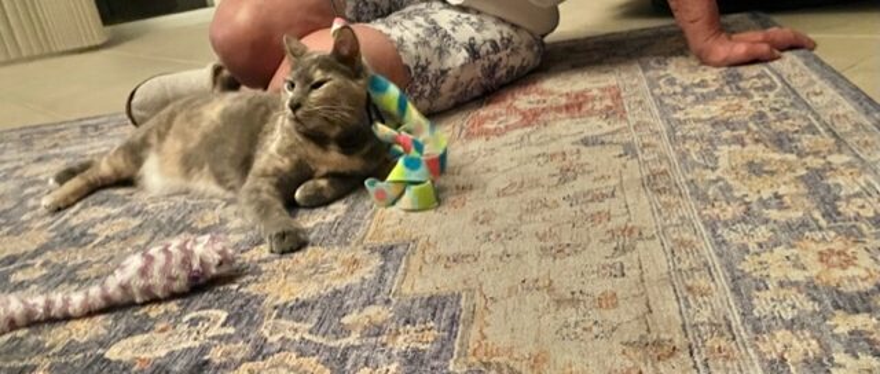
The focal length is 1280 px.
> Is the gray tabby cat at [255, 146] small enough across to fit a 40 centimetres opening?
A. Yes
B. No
A
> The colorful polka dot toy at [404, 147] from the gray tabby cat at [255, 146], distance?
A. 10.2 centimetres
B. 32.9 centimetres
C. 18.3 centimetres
C
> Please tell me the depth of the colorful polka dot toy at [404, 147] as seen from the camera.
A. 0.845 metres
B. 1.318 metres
B
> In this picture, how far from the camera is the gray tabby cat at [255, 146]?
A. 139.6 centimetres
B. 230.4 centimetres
A
